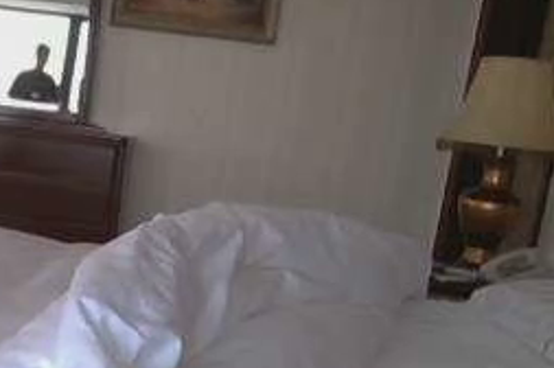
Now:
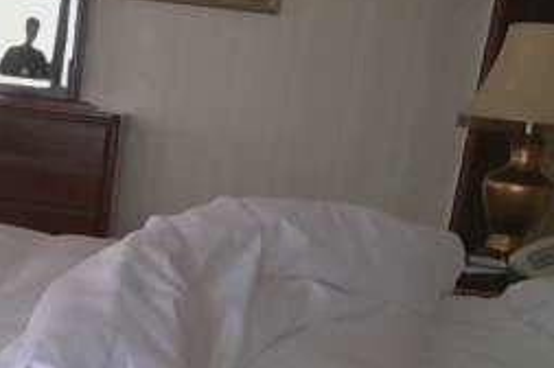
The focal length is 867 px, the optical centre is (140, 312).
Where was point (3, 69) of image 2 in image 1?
[14, 92]
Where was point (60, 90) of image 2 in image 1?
[68, 114]
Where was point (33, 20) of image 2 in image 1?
[44, 47]
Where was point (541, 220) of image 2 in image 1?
[512, 235]
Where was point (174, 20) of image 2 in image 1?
[177, 50]
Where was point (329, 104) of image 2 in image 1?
[322, 128]
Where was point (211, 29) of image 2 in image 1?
[212, 58]
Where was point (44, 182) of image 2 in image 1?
[56, 199]
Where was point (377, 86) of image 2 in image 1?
[367, 112]
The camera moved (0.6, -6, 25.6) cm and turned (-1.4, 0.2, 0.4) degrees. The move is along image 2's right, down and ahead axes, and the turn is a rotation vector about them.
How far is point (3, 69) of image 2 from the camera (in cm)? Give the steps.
Match in image 1: (14, 92)
Lens distortion: small
Corrected for the turn = (14, 92) rotated by (1.4, -0.2, -0.4) degrees = (8, 70)
Disparity in x = 8 - 3 = 5 px, too small to triangulate
Estimated depth ≈ 385.3 cm
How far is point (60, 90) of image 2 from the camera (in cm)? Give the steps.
Match in image 1: (68, 114)
Lens distortion: small
Corrected for the turn = (68, 114) rotated by (1.4, -0.2, -0.4) degrees = (63, 92)
Disparity in x = 63 - 60 = 3 px, too small to triangulate
Estimated depth ≈ 385.9 cm
